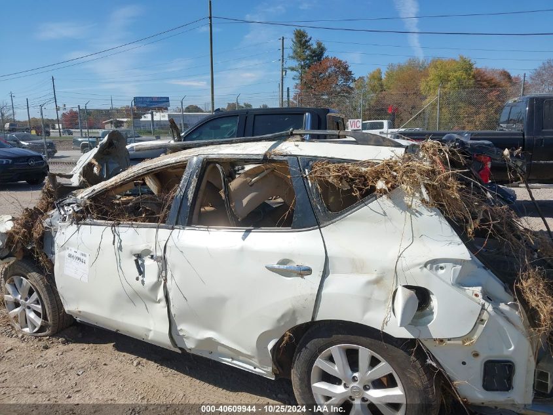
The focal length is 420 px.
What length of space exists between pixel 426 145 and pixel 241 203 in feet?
4.16

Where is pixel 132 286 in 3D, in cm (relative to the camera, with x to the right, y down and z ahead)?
(-101, 55, 297)

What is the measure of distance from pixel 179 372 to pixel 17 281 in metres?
1.76

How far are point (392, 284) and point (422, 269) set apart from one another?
171mm

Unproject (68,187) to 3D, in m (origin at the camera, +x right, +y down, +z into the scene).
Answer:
(-2.02, -0.19, 4.12)

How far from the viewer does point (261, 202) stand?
9.98 ft

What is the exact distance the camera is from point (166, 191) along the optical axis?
12.4 ft

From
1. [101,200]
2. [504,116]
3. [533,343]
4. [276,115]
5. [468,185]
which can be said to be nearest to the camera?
[533,343]

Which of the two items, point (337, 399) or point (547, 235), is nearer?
point (337, 399)

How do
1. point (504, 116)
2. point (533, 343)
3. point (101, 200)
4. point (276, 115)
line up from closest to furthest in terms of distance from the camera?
point (533, 343) → point (101, 200) → point (276, 115) → point (504, 116)

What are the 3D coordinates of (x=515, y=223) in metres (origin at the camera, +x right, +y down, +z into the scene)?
(1.46, 0.10, 2.60)

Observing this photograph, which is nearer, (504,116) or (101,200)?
(101,200)

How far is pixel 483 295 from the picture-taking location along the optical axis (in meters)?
2.12

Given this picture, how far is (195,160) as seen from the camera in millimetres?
2978

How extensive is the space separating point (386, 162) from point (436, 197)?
0.33 meters

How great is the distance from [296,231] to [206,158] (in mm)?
889

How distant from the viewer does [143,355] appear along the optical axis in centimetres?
354

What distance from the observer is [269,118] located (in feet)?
23.1

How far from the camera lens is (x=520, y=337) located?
2.12m

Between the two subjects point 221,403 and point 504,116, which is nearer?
point 221,403

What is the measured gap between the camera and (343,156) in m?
2.58

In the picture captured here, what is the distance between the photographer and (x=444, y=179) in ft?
7.59

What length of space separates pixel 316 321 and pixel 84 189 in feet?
7.49
